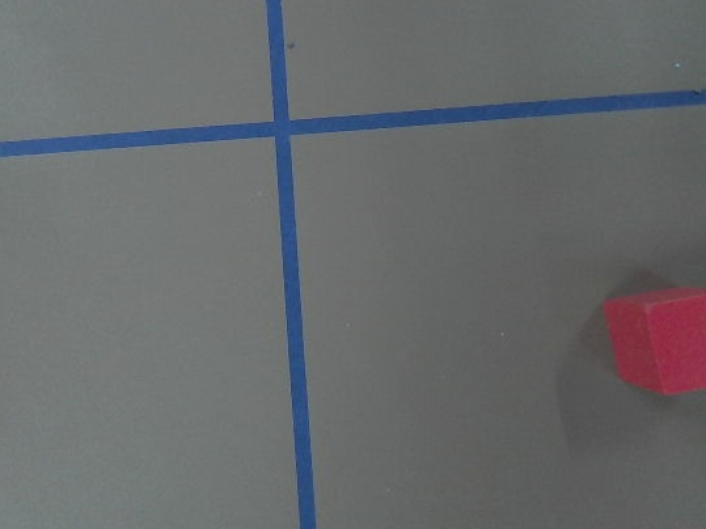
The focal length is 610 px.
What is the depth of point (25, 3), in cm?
42.6
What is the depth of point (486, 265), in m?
0.395
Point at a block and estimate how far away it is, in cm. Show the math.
Position in the image: (658, 339)
Edge pixels: (656, 290), (656, 392)
Size in pixels = 392 - 290 = 102 px
True size ≈ 6.0 cm
Depth = focal length × true size / size in pixels = 610 × 6.0 / 102 = 35.9 cm
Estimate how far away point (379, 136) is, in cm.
40.6
